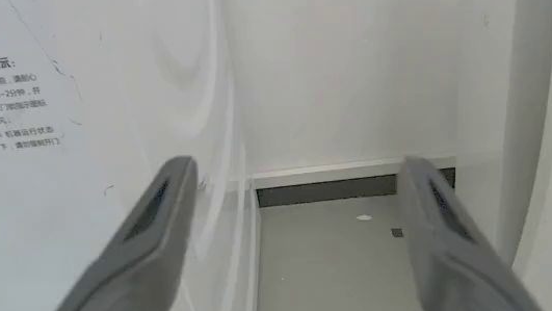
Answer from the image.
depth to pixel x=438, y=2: 726 millimetres
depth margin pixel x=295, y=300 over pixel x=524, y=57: 300 millimetres
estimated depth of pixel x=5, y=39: 225 millimetres
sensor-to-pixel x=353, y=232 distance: 840 millimetres
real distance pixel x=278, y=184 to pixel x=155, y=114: 557 millimetres
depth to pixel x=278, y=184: 897 millimetres
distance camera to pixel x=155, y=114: 352 millimetres
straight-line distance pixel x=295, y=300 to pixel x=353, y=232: 164 millimetres
